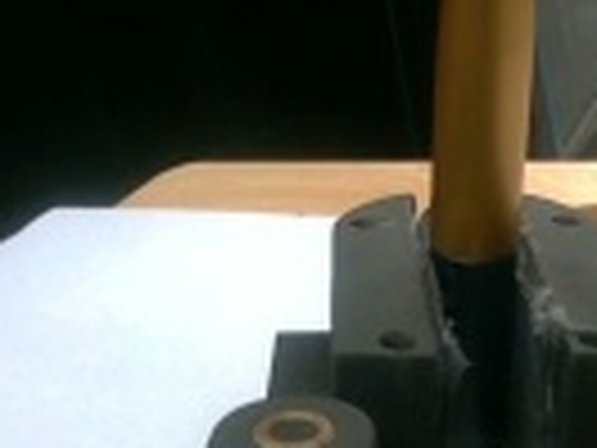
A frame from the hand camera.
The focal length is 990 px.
- From the camera's point of view, is the spot at pixel (33,156) or the pen located at (477,42) farther away?
1) the spot at pixel (33,156)
2) the pen located at (477,42)
- 1
- Does the spot at pixel (517,70) or the spot at pixel (314,192) sit farther from the camera?
1) the spot at pixel (517,70)
2) the spot at pixel (314,192)
- 2
- Tell me the distance between the camera and the spot at pixel (549,251).
1) 0.167m
2) 0.055m
3) 0.096m
- 3
